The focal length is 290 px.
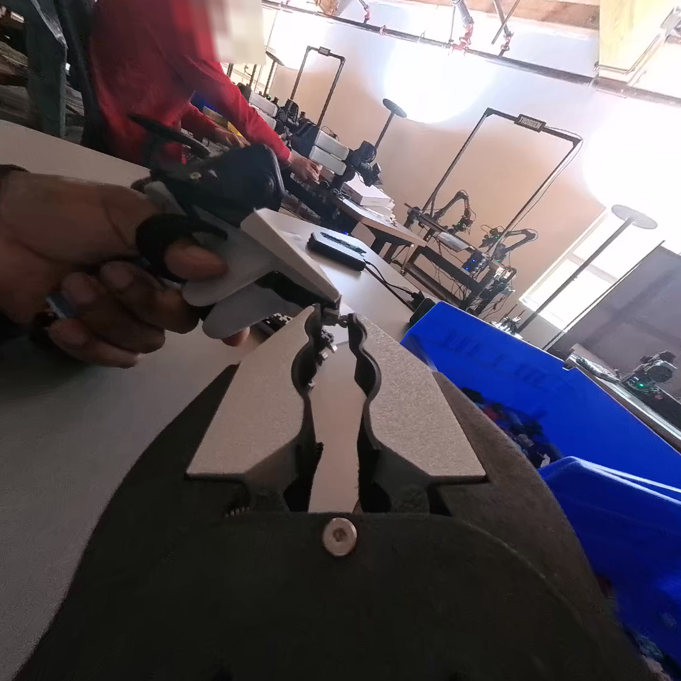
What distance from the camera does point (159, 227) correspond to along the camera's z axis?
0.141 metres

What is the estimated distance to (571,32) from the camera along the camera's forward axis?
294.1 centimetres

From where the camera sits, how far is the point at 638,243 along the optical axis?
2823 mm

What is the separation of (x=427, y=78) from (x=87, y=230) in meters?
5.325

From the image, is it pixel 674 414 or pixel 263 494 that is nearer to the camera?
pixel 263 494

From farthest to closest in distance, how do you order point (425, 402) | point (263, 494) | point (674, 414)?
point (674, 414), point (425, 402), point (263, 494)

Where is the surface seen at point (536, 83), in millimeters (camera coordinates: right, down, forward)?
(2185, -2866, 3191)

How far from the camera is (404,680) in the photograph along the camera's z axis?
0.037 meters

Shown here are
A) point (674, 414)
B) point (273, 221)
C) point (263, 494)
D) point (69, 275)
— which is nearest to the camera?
point (263, 494)

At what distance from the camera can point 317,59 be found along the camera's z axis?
4.090m

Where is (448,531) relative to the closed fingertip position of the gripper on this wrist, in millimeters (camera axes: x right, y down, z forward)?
(21, 49, -101)

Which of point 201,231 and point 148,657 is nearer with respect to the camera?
point 148,657

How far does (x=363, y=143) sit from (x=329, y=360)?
1.409 metres

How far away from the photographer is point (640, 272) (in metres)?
2.624

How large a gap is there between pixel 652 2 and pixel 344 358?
12.351ft

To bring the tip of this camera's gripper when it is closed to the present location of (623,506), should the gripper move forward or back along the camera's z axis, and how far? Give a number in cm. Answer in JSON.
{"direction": "forward", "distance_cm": 4.6}

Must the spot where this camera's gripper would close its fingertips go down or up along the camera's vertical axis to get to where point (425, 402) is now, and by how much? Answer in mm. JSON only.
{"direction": "down", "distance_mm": 33}

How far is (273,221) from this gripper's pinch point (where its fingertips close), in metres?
0.536

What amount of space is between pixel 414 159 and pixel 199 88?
13.158 ft

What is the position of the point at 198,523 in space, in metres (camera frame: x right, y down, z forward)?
(-0.028, 0.035, 0.055)

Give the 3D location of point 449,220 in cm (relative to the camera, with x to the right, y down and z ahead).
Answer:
(143.8, -159.2, 377.9)

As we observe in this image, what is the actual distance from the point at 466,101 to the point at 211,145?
3.992 meters

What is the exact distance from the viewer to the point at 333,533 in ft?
0.172

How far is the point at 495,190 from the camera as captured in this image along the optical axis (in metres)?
3.524

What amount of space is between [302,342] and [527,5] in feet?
16.788

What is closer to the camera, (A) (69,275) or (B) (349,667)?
(B) (349,667)

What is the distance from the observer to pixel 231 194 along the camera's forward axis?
15.4cm
